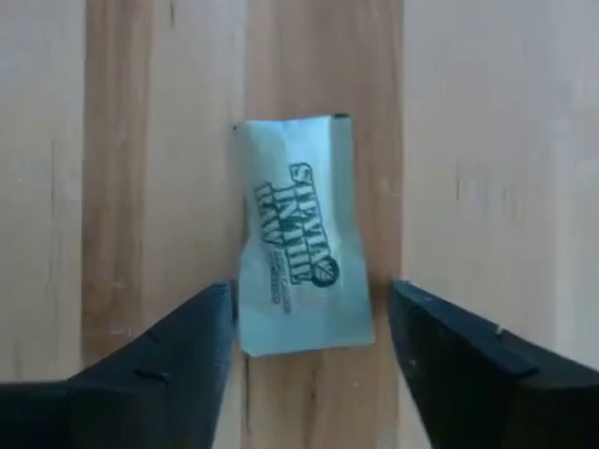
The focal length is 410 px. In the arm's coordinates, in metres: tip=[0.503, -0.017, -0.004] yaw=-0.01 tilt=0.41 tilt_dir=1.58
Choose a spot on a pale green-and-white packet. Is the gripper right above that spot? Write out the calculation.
Pale green-and-white packet: pixel (302, 237)
Going straight down, the gripper lands at: (315, 294)
Error right in the image ≈ -0.004 m
Error up in the image ≈ 0.016 m
Image right, in the arm's axes = (cos(yaw), sin(yaw)) = (cos(-0.01), sin(-0.01)) = (1.000, -0.010)
Image up, in the arm's axes = (-sin(yaw), cos(yaw)) = (0.010, 1.000)
Move = error right × image right + error up × image up = -0.004 × (1.000, -0.010) + 0.016 × (0.010, 1.000) = (-0.004, 0.016) m
New position = tip + move = (0.503, -0.017) + (-0.004, 0.016) = (0.499, -0.001) m
Distance to move = √((-0.004)² + 0.016²) = 0.016 m
Lined up (within 0.02 m)? 0.016 < 0.02, so yes
